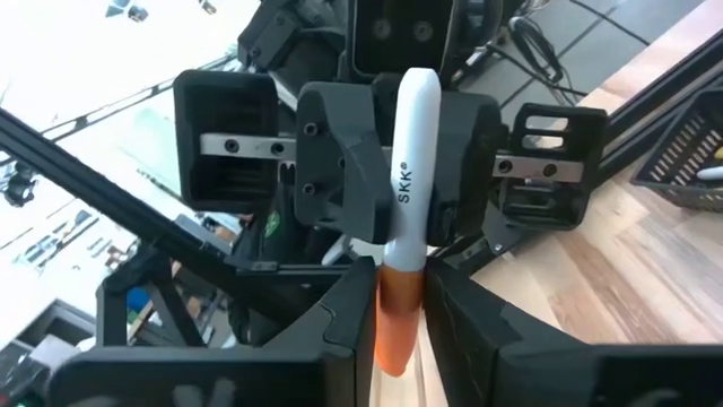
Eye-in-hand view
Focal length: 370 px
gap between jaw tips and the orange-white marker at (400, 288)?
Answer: about 0.5 inches
